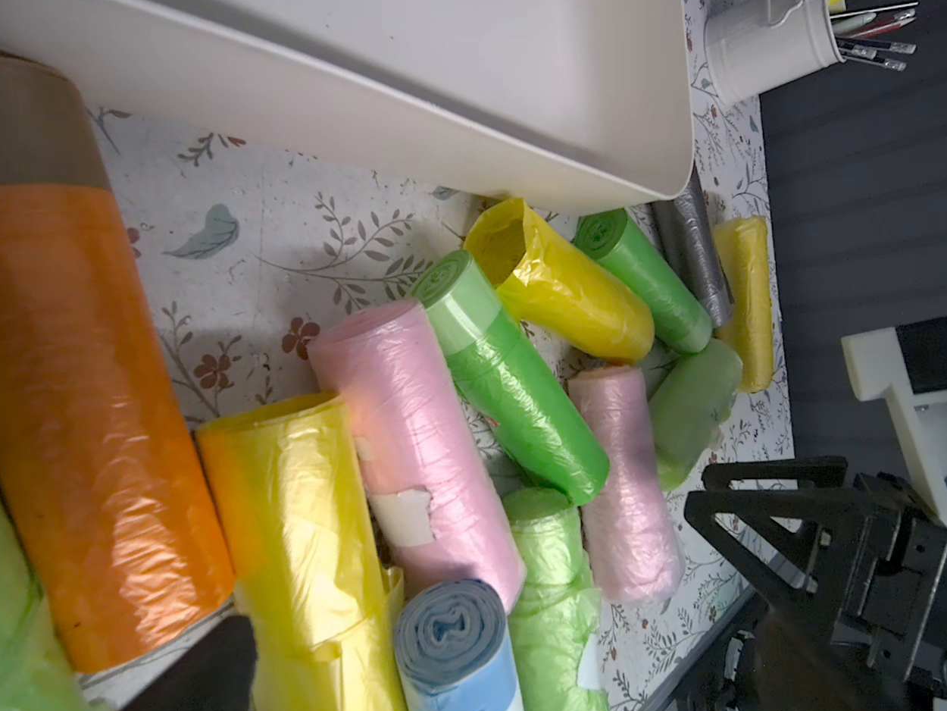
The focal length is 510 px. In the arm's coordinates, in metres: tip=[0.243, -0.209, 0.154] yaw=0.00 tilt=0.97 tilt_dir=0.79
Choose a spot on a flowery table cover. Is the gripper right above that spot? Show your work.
Flowery table cover: at (273, 239)
Spot straight below the gripper: (290, 559)
Gap right in the picture ≈ 0.004 m
Gap up in the picture ≈ 0.110 m
Picture right, in the arm's axes = (cos(yaw), sin(yaw)) = (cos(0.00), sin(0.00)) = (1.000, 0.000)
Picture up, in the arm's axes = (-sin(yaw), cos(yaw)) = (0.000, 1.000)
Move = gap right × picture right + gap up × picture up = 0.004 × (1.000, 0.000) + 0.110 × (0.000, 1.000) = (0.004, 0.110) m
Target = tip + move = (0.243, -0.209) + (0.004, 0.110) = (0.247, -0.099) m
Distance to move = √(0.004² + 0.110²) = 0.110 m
Lined up (within 0.02 m)? 0.110 ≥ 0.02, so no
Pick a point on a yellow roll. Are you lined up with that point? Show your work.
Yellow roll: at (561, 292)
Spot straight below the gripper: (290, 559)
Gap right in the picture ≈ 0.135 m
Gap up in the picture ≈ 0.105 m
Picture right, in the arm's axes = (cos(yaw), sin(yaw)) = (cos(0.00), sin(0.00)) = (1.000, 0.000)
Picture up, in the arm's axes = (-sin(yaw), cos(yaw)) = (0.000, 1.000)
Move = gap right × picture right + gap up × picture up = 0.135 × (1.000, 0.000) + 0.105 × (0.000, 1.000) = (0.135, 0.105) m
Target = tip + move = (0.243, -0.209) + (0.135, 0.105) = (0.378, -0.104) m
Distance to move = √(0.135² + 0.105²) = 0.171 m
Lined up (within 0.02 m)? 0.171 ≥ 0.02, so no
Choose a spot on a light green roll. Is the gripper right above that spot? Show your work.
Light green roll: at (556, 614)
Spot straight below the gripper: (290, 559)
Gap right in the picture ≈ 0.131 m
Gap up in the picture ≈ -0.043 m
Picture right, in the arm's axes = (cos(yaw), sin(yaw)) = (cos(0.00), sin(0.00)) = (1.000, 0.000)
Picture up, in the arm's axes = (-sin(yaw), cos(yaw)) = (0.000, 1.000)
Move = gap right × picture right + gap up × picture up = 0.131 × (1.000, 0.000) + (-0.043) × (0.000, 1.000) = (0.131, -0.043) m
Target = tip + move = (0.243, -0.209) + (0.131, -0.043) = (0.374, -0.252) m
Distance to move = √(0.131² + (-0.043)²) = 0.138 m
Lined up (within 0.02 m)? 0.138 ≥ 0.02, so no
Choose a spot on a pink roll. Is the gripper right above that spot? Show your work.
Pink roll: at (632, 542)
Spot straight below the gripper: (290, 559)
Gap right in the picture ≈ 0.209 m
Gap up in the picture ≈ -0.023 m (measured in the arm's xy plane; from this camera angle, the point appears above the landing spot)
Picture right, in the arm's axes = (cos(yaw), sin(yaw)) = (cos(0.00), sin(0.00)) = (1.000, 0.000)
Picture up, in the arm's axes = (-sin(yaw), cos(yaw)) = (0.000, 1.000)
Move = gap right × picture right + gap up × picture up = 0.209 × (1.000, 0.000) + (-0.023) × (0.000, 1.000) = (0.209, -0.023) m
Target = tip + move = (0.243, -0.209) + (0.209, -0.023) = (0.452, -0.232) m
Distance to move = √(0.209² + (-0.023)²) = 0.210 m
Lined up (within 0.02 m)? 0.210 ≥ 0.02, so no
